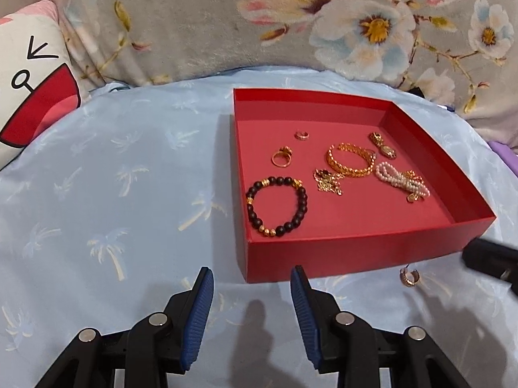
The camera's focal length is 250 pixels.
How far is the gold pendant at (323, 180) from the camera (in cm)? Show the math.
True size ≈ 2.8 cm
Edge pixels: (313, 178), (340, 184)
Size in the image = √((340 - 313)² + (184 - 178)²) = 28 px
Distance = focal length · true size / size in the image = 250 · 2.8 / 28 = 25.0 cm
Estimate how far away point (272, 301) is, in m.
0.153
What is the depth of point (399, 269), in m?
0.170
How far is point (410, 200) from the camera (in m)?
0.224
